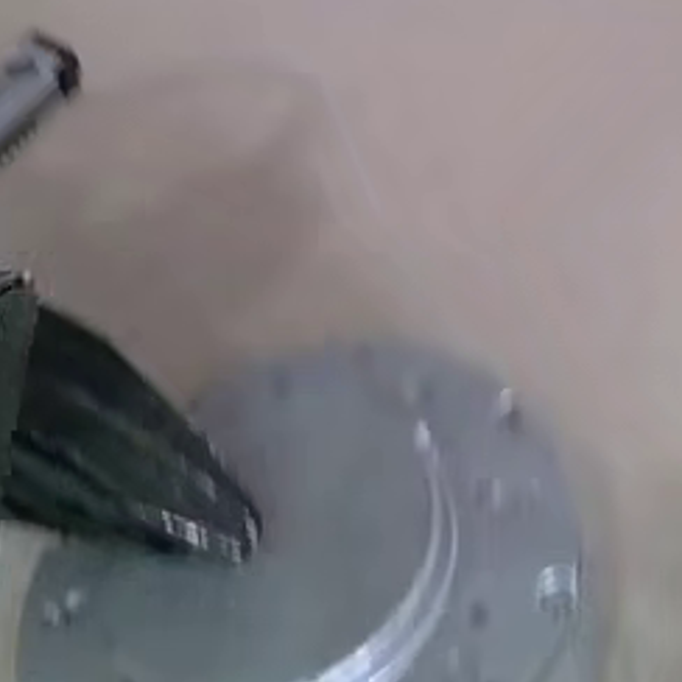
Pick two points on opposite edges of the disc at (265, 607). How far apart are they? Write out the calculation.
True span ≈ 9.1 cm
Edges: (23, 607), (591, 607)
Span in the image = 591 − 23 = 568 px
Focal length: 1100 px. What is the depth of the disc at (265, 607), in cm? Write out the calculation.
Depth = focal length × true span ÷ span in the image = 1100 × 9.1 ÷ 568 = 17.6 cm
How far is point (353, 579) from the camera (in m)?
0.17
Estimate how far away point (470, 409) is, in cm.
19.2
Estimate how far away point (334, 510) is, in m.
0.18
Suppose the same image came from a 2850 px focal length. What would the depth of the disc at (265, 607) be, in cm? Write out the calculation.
Depth = focal length × true span ÷ span in the image = 2850 × 9.1 ÷ 568 = 45.7 cm
